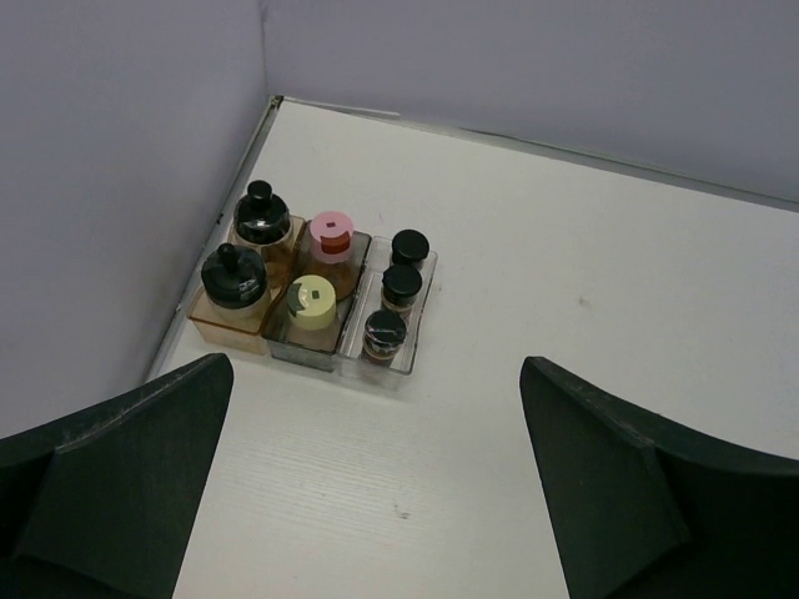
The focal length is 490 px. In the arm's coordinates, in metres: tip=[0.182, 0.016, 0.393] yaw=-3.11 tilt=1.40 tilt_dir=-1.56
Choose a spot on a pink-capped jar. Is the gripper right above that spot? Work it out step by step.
Pink-capped jar: at (331, 261)
Where the gripper would land: (346, 514)
Offset right in the picture ≈ -0.031 m
Offset up in the picture ≈ 0.244 m
Picture right, in the arm's axes = (cos(yaw), sin(yaw)) = (cos(-3.11), sin(-3.11)) = (-1.000, -0.032)
Picture up, in the arm's axes = (-sin(yaw), cos(yaw)) = (0.032, -1.000)
Move = offset right · picture right + offset up · picture up = -0.031 · (-1.000, -0.032) + 0.244 · (0.032, -1.000) = (0.039, -0.243) m
New position = tip + move = (0.182, 0.016) + (0.039, -0.243) = (0.221, -0.227) m
Distance to move = √(0.039² + (-0.243)²) = 0.246 m
Lined up (within 0.02 m)? 0.246 ≥ 0.02, so no
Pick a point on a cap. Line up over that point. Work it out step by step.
Cap: at (312, 293)
Where the gripper would land: (346, 514)
Offset right in the picture ≈ -0.046 m
Offset up in the picture ≈ 0.188 m
Picture right, in the arm's axes = (cos(yaw), sin(yaw)) = (cos(-3.11), sin(-3.11)) = (-1.000, -0.032)
Picture up, in the arm's axes = (-sin(yaw), cos(yaw)) = (0.032, -1.000)
Move = offset right · picture right + offset up · picture up = -0.046 · (-1.000, -0.032) + 0.188 · (0.032, -1.000) = (0.052, -0.187) m
New position = tip + move = (0.182, 0.016) + (0.052, -0.187) = (0.234, -0.171) m
Distance to move = √(0.052² + (-0.187)²) = 0.194 m
Lined up to begin with (within 0.02 m)? 0.194 ≥ 0.02, so no
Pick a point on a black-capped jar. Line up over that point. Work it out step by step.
Black-capped jar: at (383, 327)
Where the gripper would land: (346, 514)
Offset right in the picture ≈ 0.025 m
Offset up in the picture ≈ 0.157 m
Picture right, in the arm's axes = (cos(yaw), sin(yaw)) = (cos(-3.11), sin(-3.11)) = (-1.000, -0.032)
Picture up, in the arm's axes = (-sin(yaw), cos(yaw)) = (0.032, -1.000)
Move = offset right · picture right + offset up · picture up = 0.025 · (-1.000, -0.032) + 0.157 · (0.032, -1.000) = (-0.020, -0.158) m
New position = tip + move = (0.182, 0.016) + (-0.020, -0.158) = (0.162, -0.142) m
Distance to move = √((-0.020)² + (-0.158)²) = 0.159 m
Lined up to begin with (within 0.02 m)? 0.159 ≥ 0.02, so no
